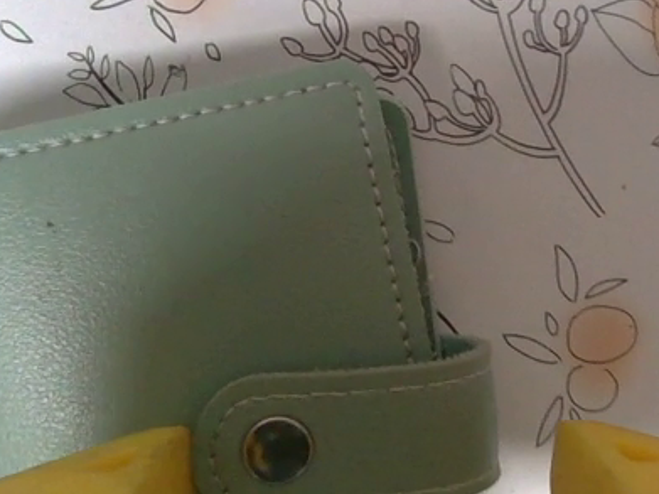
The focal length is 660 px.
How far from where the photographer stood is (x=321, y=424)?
3.50 inches

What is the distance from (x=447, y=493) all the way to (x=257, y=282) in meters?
0.039

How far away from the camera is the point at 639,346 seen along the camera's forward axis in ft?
0.380

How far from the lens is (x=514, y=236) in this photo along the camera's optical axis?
0.113 metres

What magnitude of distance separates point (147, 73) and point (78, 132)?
0.022 meters

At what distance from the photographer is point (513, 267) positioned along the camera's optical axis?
11.4 centimetres

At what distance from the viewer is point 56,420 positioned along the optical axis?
0.096 meters

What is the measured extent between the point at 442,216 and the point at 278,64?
3.8 cm

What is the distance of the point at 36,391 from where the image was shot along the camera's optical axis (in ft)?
0.314

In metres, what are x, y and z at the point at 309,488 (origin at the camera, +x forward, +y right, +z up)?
(0.090, -0.003, -0.032)

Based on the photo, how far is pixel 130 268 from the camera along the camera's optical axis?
0.303ft

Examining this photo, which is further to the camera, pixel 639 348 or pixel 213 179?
pixel 639 348

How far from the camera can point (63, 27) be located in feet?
0.353

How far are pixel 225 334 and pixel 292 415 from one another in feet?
0.047

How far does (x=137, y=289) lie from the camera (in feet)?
0.304

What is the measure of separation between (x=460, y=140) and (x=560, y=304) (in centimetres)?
3.4

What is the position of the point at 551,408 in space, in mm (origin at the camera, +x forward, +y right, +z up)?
(118, 40, -29)

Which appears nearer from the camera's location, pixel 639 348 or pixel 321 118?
pixel 321 118

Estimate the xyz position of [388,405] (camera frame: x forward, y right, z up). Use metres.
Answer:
(0.089, 0.008, -0.021)

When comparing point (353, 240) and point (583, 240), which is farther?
point (583, 240)

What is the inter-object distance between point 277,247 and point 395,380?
2.4 centimetres
